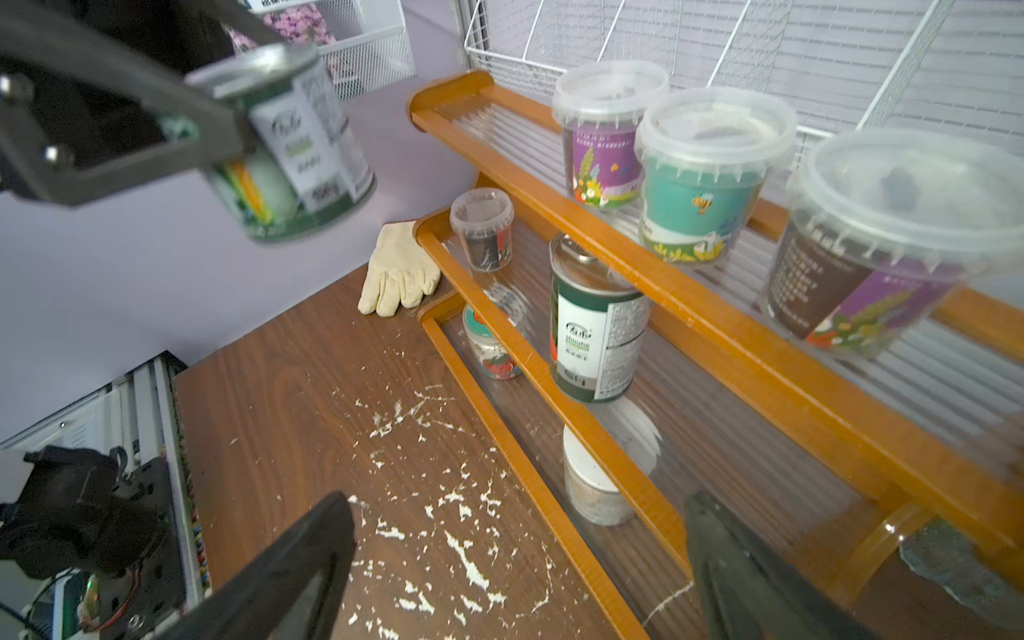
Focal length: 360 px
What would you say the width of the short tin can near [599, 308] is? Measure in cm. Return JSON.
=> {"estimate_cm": 6.5}
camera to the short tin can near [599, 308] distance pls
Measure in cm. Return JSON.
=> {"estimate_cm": 22.1}
